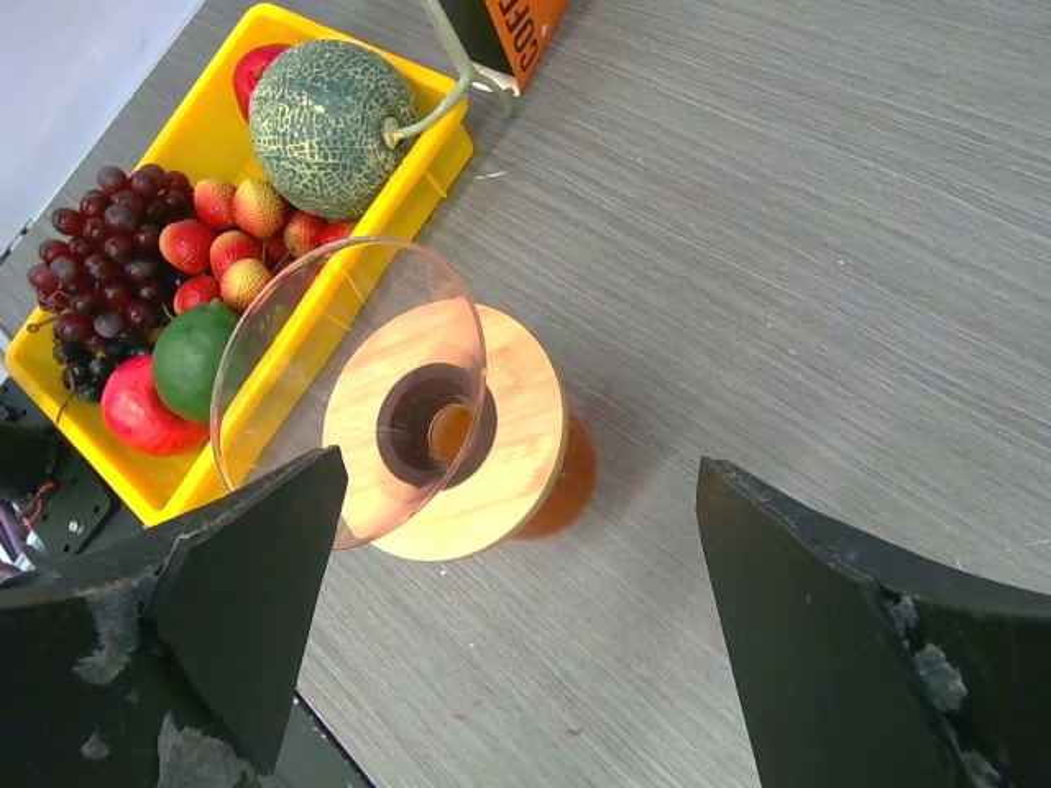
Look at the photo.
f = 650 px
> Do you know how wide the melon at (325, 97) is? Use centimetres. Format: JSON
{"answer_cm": 10.2}
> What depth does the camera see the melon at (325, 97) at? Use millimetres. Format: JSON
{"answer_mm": 404}
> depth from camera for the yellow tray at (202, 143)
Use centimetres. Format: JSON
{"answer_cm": 54.7}
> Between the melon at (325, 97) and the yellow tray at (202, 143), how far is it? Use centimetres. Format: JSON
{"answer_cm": 20.9}
